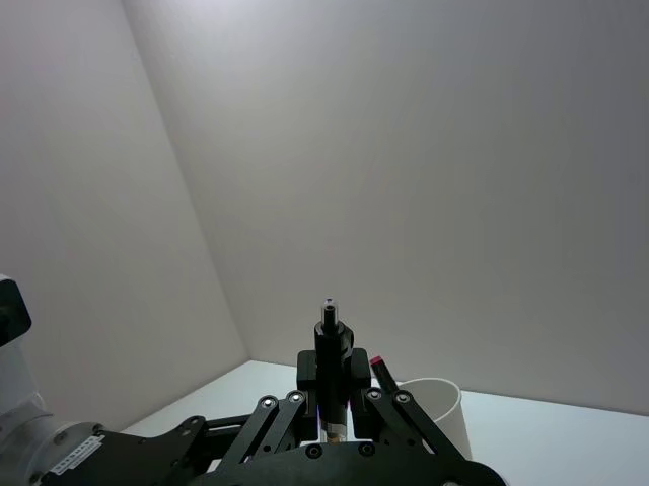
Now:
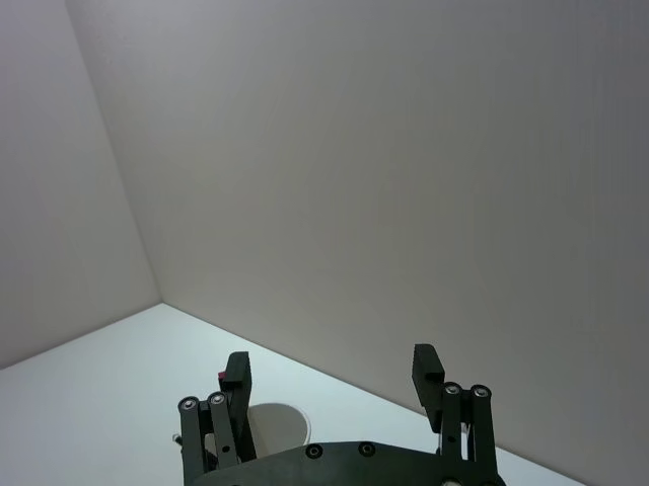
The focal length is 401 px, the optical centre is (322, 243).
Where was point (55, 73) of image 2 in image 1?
[154, 170]
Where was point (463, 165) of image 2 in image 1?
[526, 174]
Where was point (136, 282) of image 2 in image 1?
[223, 342]
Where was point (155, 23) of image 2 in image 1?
[245, 118]
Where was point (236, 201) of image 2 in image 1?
[325, 246]
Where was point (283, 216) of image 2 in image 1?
[371, 248]
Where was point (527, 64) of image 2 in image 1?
[562, 95]
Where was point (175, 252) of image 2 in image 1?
[262, 306]
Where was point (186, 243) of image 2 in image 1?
[273, 295]
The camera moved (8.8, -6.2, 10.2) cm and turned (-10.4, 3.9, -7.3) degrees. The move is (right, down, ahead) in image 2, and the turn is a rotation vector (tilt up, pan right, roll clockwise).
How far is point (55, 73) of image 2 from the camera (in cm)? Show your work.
In image 1: (154, 170)
Lens distortion: small
Without the rotation = (154, 170) rotated by (10.4, -3.9, 7.3) degrees = (127, 63)
Parallax in x = 127 - 55 = 72 px
Pixels from centre = 127 - 322 = -195 px
Depth = (focal length * move right - pixels from centre * move ahead) / parallax = (401 * 8.8 - (-195) * 10.2) / 72 = (3528.8 - (-1989)) / 72 = 5517.8 / 72 = 76.6 cm
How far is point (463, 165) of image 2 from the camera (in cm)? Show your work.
In image 1: (526, 174)
Lens distortion: small
Without the rotation = (526, 174) rotated by (10.4, -3.9, 7.3) degrees = (512, 125)
Parallax in x = 512 - 463 = 49 px
Pixels from centre = 512 - 322 = 190 px
Depth = (focal length * move right - pixels from centre * move ahead) / parallax = (401 * 8.8 - 190 * 10.2) / 49 = (3528.8 - 1938) / 49 = 1590.8 / 49 = 32.5 cm
